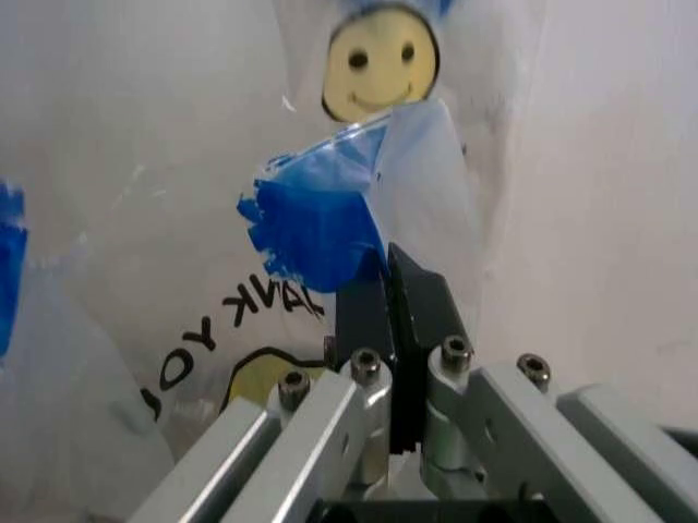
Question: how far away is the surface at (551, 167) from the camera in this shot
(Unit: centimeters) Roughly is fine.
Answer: In this image, the depth of the surface at (551, 167) is roughly 37 cm.

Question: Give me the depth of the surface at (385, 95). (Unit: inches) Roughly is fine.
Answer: The distance between the lens and the surface at (385, 95) is 13 in.

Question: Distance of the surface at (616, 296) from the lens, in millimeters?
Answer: The distance between the lens and the surface at (616, 296) is 410 mm.

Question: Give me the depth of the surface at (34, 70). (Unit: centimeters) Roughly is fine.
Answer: Measured from the camera, the surface at (34, 70) is 46 cm away.

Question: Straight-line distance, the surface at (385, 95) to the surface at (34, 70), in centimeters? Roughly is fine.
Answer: The direct distance between the surface at (385, 95) and the surface at (34, 70) works out to 47 cm.

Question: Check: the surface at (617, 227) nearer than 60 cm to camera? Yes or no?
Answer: Yes

